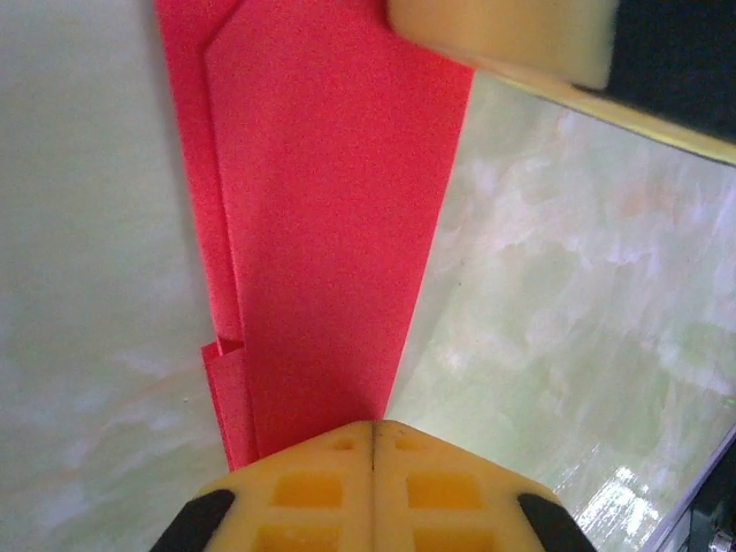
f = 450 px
The folded red paper at column 328, row 230 — depth? Answer in m. No need to be exact.

0.08 meters

What's the length of the vector from the folded red paper at column 328, row 230 to the point at column 657, row 482? Answer in m. No need to be exact.

0.23 meters

Is the point at column 339, row 28 more than 0.03 meters from where the picture was taken? Reply YES or NO.

YES

Tell me the distance between the point at column 339, row 28 and the point at column 161, row 360. Answer in m. No need to be exact.

0.06 meters

What's the distance to the point at column 689, row 327 from the camera position? Answer in m. No need to be exact.

0.20 meters

Is distance camera to the point at column 657, row 482 smaller than 0.1 meters? Reply YES or NO.

NO

How far into the scene is the point at column 254, row 217, counting from the camera? Answer in m. No need to be exact.

0.07 meters

